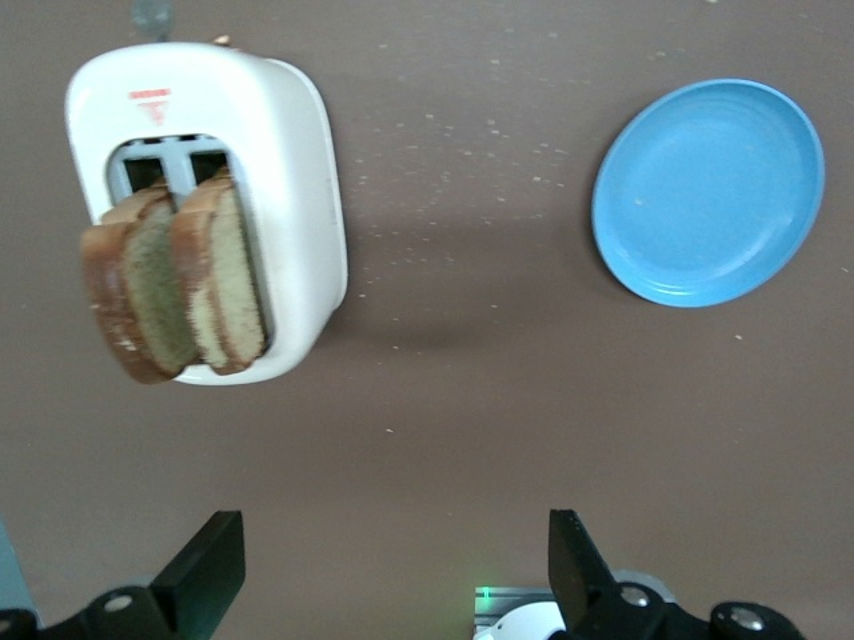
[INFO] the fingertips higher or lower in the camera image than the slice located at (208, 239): Lower.
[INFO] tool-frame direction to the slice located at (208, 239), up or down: Up.
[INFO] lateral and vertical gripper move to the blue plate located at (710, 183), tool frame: 26 cm to the right, then 16 cm up.
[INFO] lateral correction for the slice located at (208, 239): Left.
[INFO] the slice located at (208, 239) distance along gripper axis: 11 cm.
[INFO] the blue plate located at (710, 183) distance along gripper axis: 31 cm.
